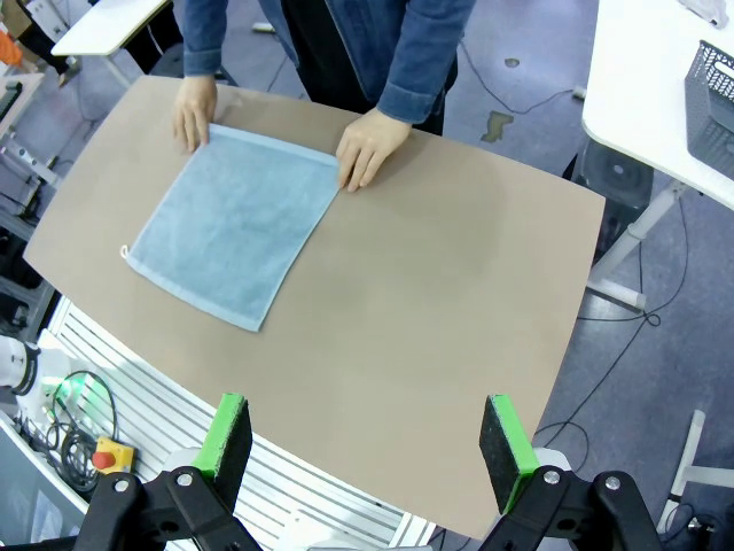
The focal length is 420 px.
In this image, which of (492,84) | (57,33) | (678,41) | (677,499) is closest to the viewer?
(678,41)

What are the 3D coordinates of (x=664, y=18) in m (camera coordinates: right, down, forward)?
(0.861, -0.768, 0.797)

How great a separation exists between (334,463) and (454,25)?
2.219 ft

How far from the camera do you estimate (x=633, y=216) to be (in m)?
1.15

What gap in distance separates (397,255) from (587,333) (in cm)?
109.9

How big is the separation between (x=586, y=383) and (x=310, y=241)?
1.19 meters

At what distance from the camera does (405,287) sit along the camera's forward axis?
2.114 feet

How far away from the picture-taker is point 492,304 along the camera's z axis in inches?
24.25

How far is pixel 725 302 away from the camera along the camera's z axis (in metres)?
1.32

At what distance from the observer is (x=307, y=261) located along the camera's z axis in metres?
0.68

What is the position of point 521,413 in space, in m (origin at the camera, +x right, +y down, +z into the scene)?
(0.222, 0.190, 0.557)

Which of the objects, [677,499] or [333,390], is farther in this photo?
[677,499]

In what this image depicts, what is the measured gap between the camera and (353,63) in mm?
691

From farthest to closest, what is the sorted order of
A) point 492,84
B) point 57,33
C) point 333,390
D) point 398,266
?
point 57,33 → point 492,84 → point 398,266 → point 333,390

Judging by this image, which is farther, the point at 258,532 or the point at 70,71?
the point at 70,71

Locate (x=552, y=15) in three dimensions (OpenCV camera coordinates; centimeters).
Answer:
(113.2, -164.9, 200.8)

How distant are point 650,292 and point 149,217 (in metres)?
1.72

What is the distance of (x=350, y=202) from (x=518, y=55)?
1831 millimetres

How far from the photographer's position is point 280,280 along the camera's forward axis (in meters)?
0.68

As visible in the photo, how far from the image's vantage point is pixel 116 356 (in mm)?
830

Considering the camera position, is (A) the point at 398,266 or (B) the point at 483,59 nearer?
(A) the point at 398,266

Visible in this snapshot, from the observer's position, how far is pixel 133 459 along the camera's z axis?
0.74 metres

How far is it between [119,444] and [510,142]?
1829 millimetres
